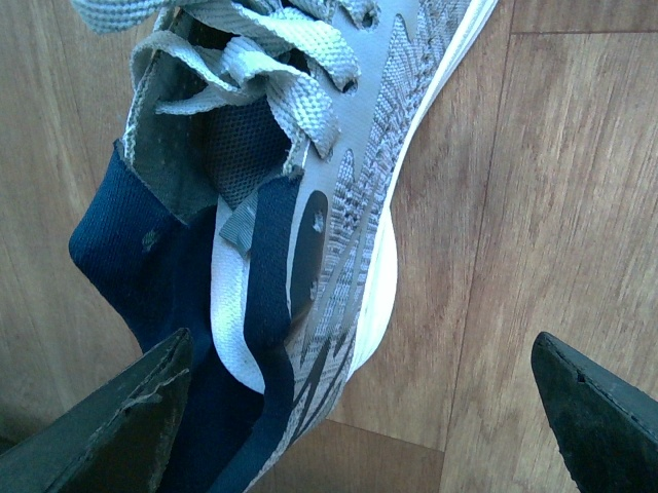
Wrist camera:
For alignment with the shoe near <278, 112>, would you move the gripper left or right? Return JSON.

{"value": "left"}

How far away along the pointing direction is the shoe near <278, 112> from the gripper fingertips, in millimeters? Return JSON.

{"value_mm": 8}

